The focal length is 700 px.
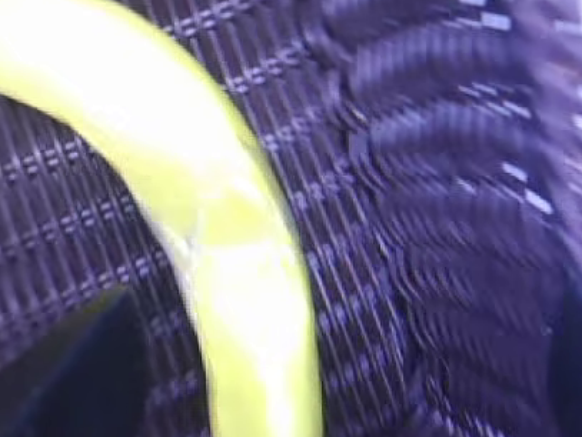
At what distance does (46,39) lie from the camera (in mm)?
190

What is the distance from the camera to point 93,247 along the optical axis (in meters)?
0.228

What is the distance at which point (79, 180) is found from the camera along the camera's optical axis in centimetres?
22.4

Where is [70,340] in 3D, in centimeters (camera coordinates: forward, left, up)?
(10.1, 3.0, -1.7)

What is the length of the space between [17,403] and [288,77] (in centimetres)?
15.5

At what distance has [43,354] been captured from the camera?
9.8 centimetres

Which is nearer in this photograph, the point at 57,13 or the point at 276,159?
the point at 57,13

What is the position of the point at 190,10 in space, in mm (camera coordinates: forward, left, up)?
(218, 31, 64)

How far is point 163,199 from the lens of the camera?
0.198m

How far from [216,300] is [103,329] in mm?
97

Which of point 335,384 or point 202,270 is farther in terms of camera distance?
point 335,384

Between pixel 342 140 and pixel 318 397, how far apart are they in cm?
8.2

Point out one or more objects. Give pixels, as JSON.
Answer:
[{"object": "woven floor", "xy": [444, 122]}]

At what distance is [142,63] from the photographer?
0.628ft

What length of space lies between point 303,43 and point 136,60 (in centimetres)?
5.6

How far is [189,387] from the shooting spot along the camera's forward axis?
239 mm

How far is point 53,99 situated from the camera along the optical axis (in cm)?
19.4
